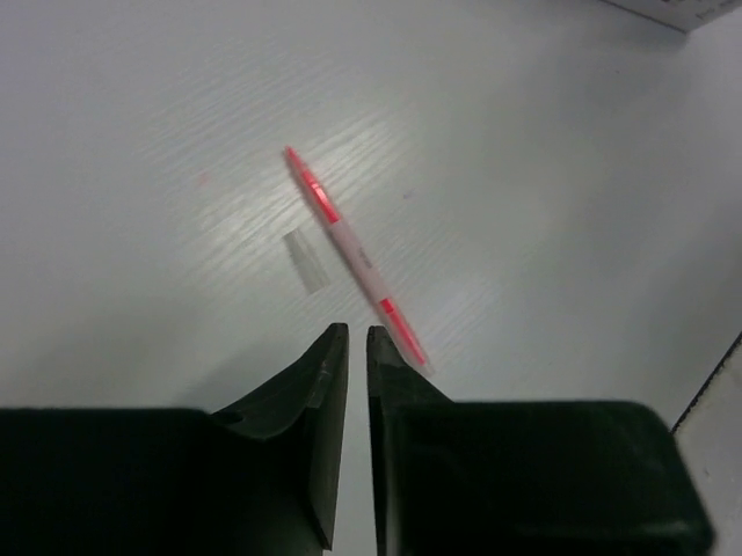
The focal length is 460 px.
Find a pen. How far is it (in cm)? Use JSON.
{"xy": [349, 246], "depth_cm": 23.8}
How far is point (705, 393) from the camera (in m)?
0.35
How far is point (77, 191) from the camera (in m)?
0.20
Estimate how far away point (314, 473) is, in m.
0.09
